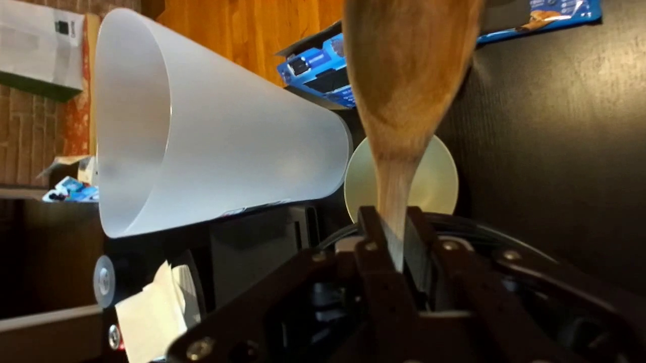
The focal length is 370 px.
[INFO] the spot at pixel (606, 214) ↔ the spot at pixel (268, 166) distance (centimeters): 37.4
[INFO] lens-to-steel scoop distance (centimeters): can't see any steel scoop
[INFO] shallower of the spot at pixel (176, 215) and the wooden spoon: wooden spoon
